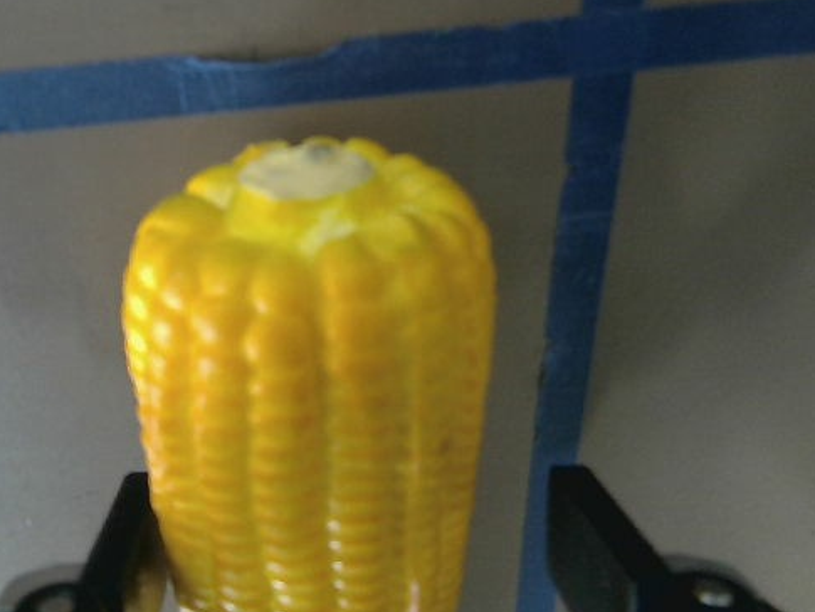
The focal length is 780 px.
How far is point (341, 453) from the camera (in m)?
0.098
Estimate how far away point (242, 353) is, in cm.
9.3
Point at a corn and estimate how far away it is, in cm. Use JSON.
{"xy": [311, 293], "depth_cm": 9.2}
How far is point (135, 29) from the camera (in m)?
0.114
